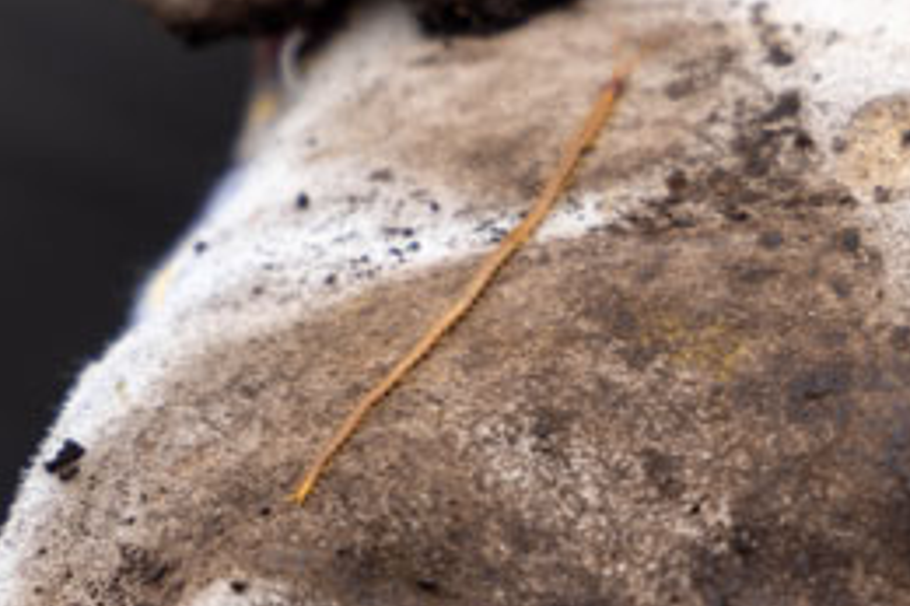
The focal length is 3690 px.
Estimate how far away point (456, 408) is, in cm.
35.3
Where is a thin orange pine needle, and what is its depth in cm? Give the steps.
Location: (474, 285)
Opposite edges: (295, 502), (631, 64)
Apparent span = √((631 - 295)² + (502 - 64)²) = 552 px
True span ≈ 5.7 cm
Distance from the camera = focal length · true span / apparent span = 3690 · 5.7 / 552 = 38.1 cm
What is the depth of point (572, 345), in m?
0.355
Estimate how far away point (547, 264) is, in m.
0.365
